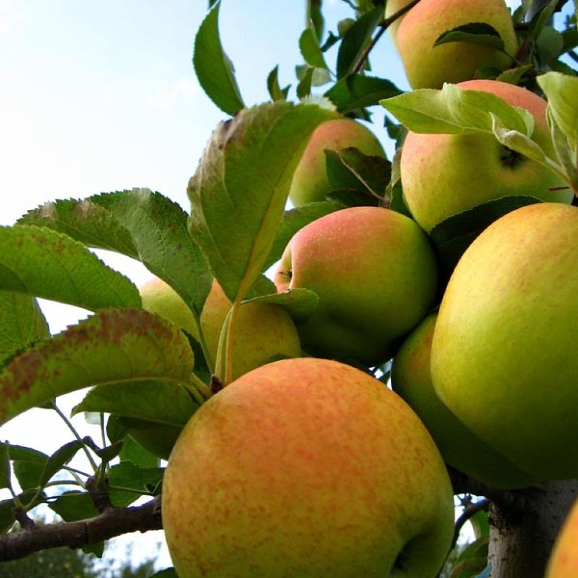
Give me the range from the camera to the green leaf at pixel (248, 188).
41.1 cm
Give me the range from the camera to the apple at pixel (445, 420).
47.3 cm
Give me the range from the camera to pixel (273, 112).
38.4 cm
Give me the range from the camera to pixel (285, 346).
49.4 cm
